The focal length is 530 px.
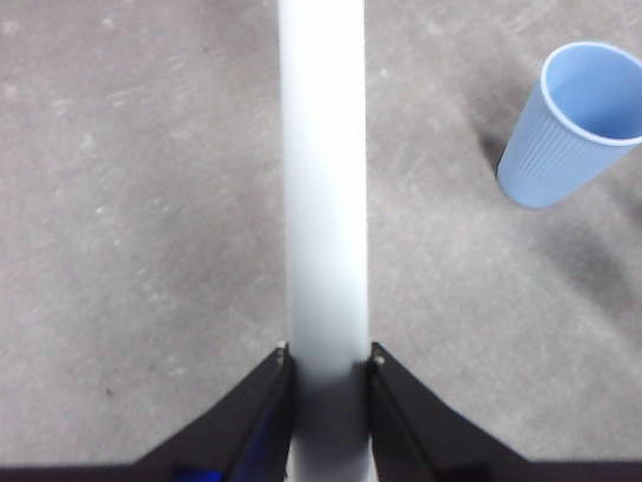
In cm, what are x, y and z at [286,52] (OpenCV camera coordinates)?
(-0.7, -4.1, 11.7)

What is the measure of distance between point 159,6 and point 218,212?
22.6 cm

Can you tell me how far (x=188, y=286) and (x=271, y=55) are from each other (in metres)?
0.230

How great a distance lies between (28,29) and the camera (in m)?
0.478

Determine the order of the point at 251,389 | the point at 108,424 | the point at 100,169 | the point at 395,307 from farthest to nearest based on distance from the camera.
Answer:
the point at 100,169 > the point at 395,307 > the point at 108,424 > the point at 251,389

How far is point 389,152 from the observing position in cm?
44.9

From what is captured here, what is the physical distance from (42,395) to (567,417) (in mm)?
346

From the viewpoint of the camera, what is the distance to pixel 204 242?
0.399 metres

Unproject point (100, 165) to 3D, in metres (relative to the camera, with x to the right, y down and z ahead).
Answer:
(-0.172, -0.059, 0.423)

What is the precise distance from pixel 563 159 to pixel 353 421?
301 mm

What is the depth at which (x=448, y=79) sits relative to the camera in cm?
49.0

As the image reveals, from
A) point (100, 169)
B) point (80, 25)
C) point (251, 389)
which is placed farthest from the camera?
point (80, 25)

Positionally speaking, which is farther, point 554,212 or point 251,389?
point 554,212

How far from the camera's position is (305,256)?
0.383 feet

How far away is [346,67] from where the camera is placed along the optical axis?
0.115 meters

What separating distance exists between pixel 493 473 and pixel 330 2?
0.313 feet

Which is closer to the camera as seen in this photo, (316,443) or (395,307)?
(316,443)

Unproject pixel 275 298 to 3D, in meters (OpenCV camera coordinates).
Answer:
(-0.033, 0.041, 0.384)

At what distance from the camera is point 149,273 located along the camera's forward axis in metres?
0.386

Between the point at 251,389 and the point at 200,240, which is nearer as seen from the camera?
the point at 251,389

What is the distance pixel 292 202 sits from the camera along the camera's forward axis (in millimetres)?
118

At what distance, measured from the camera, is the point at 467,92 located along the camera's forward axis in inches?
19.06

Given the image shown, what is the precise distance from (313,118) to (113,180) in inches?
13.48
